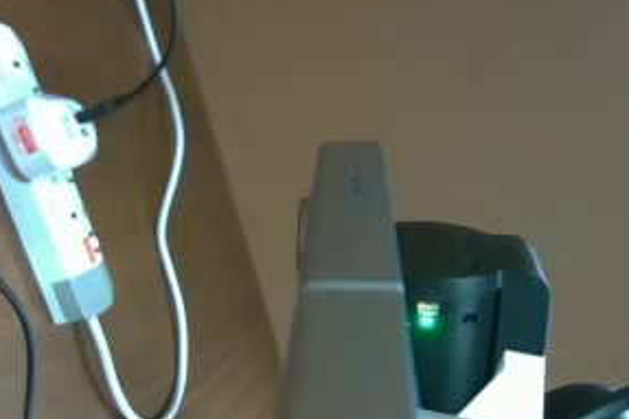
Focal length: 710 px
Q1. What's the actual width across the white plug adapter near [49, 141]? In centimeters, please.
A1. 4.4 centimeters

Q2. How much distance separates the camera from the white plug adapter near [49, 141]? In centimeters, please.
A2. 44.1 centimeters

